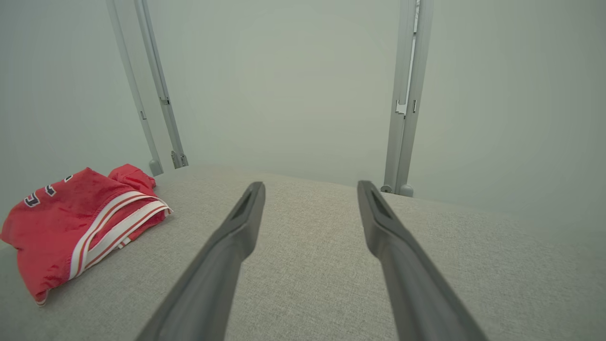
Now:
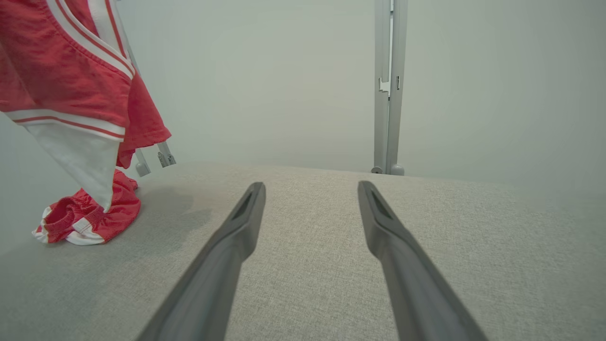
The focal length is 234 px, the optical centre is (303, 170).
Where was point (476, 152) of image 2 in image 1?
[486, 180]
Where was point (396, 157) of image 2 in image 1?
[406, 177]
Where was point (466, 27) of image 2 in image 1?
[485, 59]
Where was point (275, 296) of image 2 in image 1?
[291, 306]
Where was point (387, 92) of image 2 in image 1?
[403, 114]
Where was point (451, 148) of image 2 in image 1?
[462, 174]
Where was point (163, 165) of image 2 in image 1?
[175, 165]
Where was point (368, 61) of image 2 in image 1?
[386, 83]
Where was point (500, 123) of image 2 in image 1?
[512, 154]
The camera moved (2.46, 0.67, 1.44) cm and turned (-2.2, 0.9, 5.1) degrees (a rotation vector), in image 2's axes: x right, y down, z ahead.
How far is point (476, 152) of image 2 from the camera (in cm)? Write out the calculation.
Match in image 1: (486, 180)
Lens distortion: small
Without the rotation = (486, 180) rotated by (2.2, -0.9, -5.1) degrees = (480, 155)
Disparity in x = 480 − 476 = 4 px, too small to triangulate
Depth by eye ≈ 61.9 cm
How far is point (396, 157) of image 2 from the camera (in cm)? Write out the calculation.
Match in image 1: (406, 177)
Lens distortion: small
Without the rotation = (406, 177) rotated by (2.2, -0.9, -5.1) degrees = (401, 159)
Disparity in x = 401 − 396 = 5 px, too small to triangulate
Depth by eye ≈ 71.5 cm
